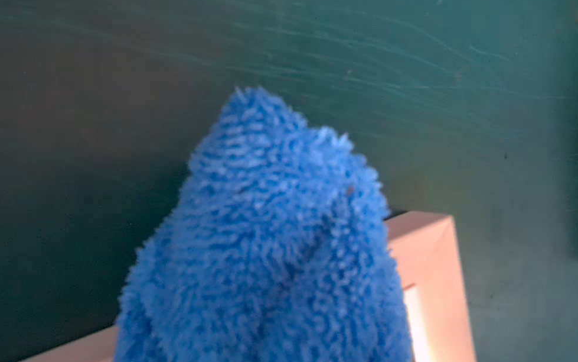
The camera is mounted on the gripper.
* **the spot at pixel x=315, y=49 observed depth:** 0.126 m
* **camera range to the spot at pixel x=66, y=116:** 0.103 m
* **the spot at pixel x=92, y=59 depth from viewpoint:** 0.105 m
* **distance from camera to the spot at pixel x=12, y=166:** 0.099 m
